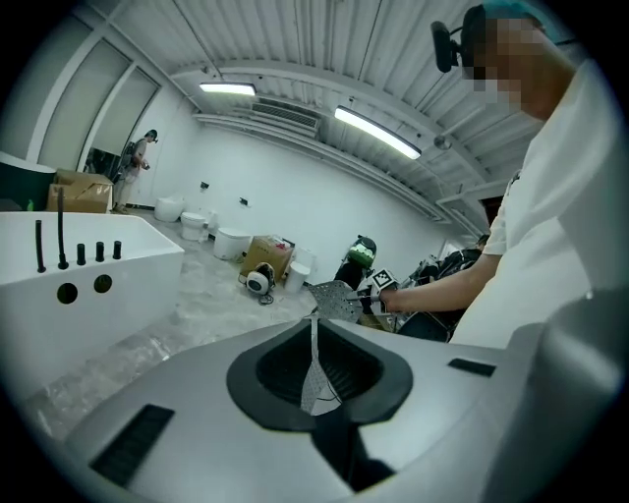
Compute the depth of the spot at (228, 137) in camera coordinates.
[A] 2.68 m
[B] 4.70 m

A

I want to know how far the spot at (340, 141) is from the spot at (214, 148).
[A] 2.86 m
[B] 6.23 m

A

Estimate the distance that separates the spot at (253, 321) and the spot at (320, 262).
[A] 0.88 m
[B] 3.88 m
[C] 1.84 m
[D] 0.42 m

C

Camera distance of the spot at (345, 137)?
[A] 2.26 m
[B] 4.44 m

A

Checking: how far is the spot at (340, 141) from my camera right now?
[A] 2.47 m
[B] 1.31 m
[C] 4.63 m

A

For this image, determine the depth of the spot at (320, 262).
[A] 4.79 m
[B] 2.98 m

B

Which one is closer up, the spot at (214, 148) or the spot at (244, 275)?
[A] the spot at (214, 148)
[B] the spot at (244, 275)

B

